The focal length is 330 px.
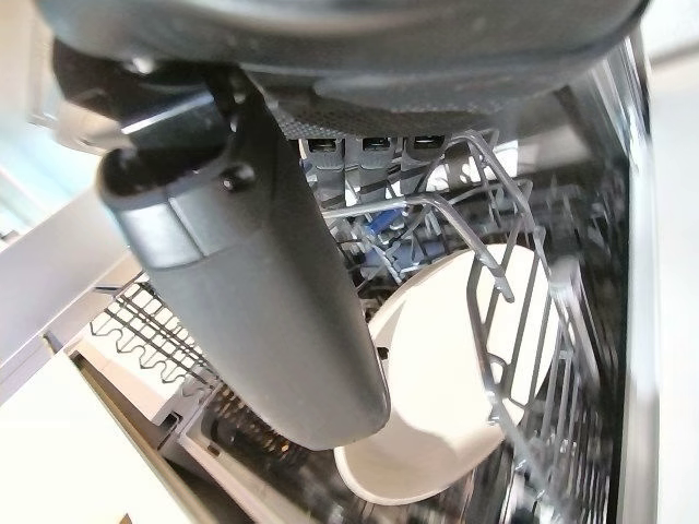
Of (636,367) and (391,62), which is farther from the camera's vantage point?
(636,367)

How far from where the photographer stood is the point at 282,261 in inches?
2.43

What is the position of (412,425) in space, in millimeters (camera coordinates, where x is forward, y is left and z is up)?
(289, -55, -132)

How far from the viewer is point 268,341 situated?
6.9 centimetres

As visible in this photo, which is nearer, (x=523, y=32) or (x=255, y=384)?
(x=523, y=32)

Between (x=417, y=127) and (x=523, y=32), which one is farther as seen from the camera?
(x=417, y=127)

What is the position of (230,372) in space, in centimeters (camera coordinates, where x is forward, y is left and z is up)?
(7.8, 2.8, -2.3)

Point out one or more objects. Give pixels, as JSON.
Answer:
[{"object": "plate", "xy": [437, 360]}]

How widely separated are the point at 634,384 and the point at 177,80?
31.0 centimetres

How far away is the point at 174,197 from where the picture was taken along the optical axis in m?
0.053

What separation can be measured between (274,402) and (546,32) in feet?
0.290

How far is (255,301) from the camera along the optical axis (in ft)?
0.210

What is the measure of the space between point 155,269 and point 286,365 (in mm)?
33

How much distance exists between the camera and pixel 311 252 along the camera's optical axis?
67 mm

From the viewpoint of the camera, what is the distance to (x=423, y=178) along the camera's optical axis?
0.141 metres

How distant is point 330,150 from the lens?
0.331ft

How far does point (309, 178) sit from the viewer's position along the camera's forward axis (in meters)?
0.110

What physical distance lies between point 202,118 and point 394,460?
29.9 cm
